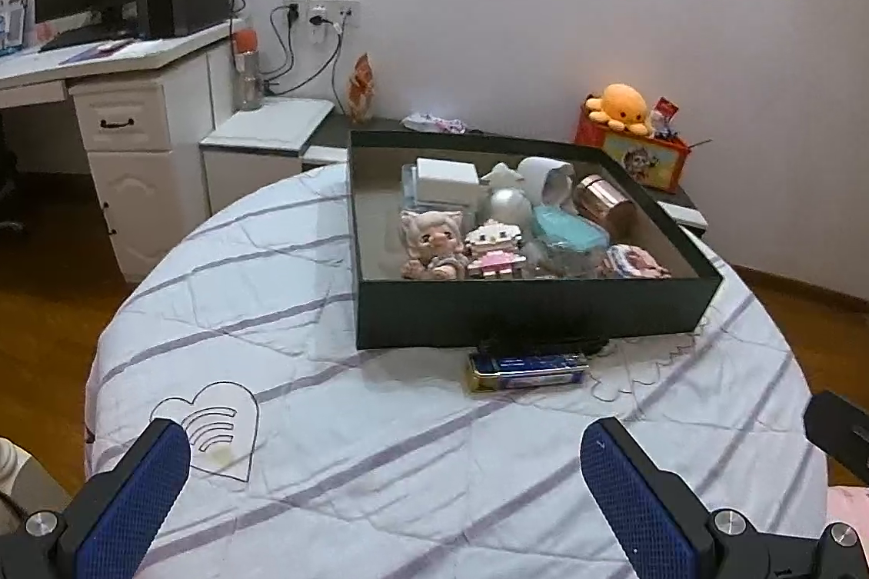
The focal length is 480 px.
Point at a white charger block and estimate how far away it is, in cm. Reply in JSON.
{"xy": [454, 183], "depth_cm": 37.2}
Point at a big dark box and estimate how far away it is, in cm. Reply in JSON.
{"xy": [517, 315], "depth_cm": 29.3}
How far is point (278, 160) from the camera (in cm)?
122.9
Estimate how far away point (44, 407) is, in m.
0.990
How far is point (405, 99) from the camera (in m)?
1.449
